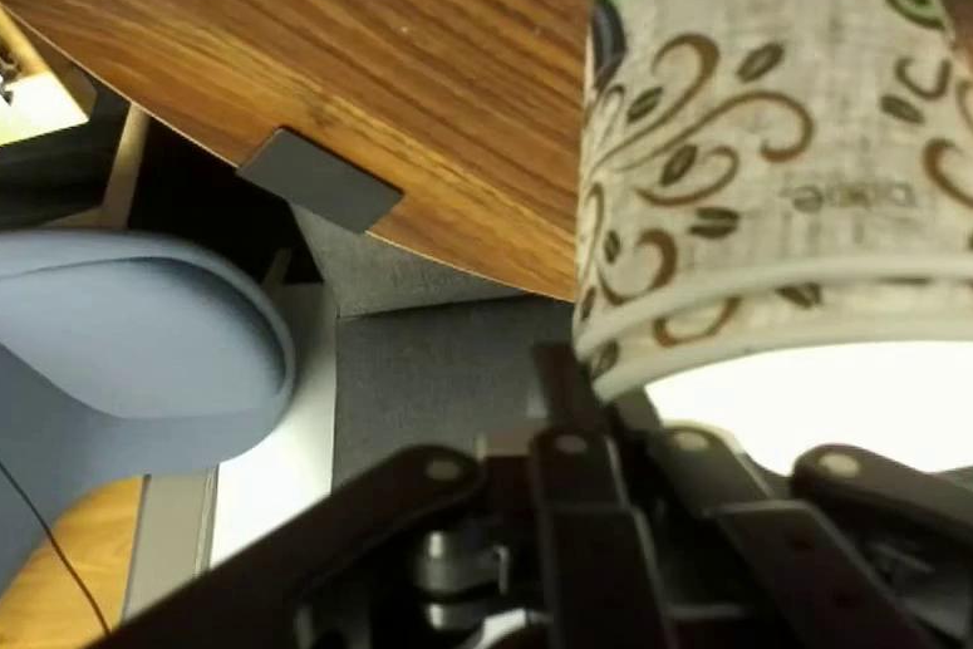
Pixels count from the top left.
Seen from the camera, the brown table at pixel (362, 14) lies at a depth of 262 millimeters.
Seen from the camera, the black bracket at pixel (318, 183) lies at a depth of 312 millimeters.
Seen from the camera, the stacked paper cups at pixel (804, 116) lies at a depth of 140 millimeters.
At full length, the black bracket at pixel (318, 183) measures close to 51 millimeters.
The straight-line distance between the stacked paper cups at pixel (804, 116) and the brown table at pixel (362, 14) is 152 millimeters.
